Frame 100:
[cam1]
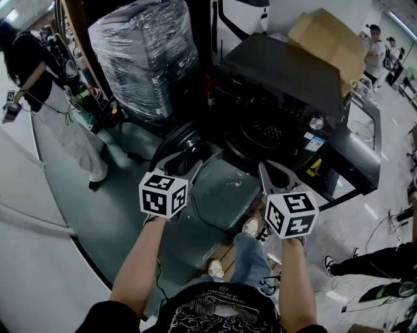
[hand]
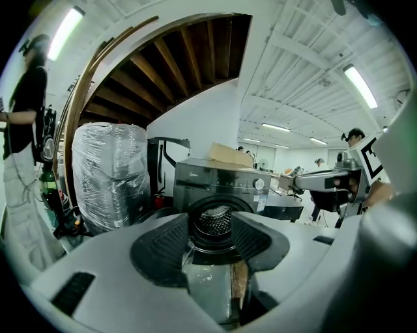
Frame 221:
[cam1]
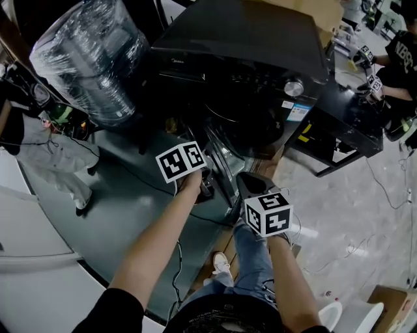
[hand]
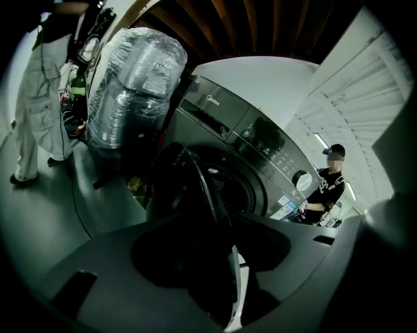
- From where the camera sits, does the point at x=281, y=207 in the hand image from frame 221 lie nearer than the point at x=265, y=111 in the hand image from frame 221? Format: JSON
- {"answer": true}
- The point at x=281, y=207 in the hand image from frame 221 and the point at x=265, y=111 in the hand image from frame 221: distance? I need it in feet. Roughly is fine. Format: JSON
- {"answer_ft": 5}
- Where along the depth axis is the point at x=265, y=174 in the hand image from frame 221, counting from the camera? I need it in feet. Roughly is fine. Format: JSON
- {"answer_ft": 1}
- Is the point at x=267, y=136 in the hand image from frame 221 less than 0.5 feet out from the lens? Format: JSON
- {"answer": false}
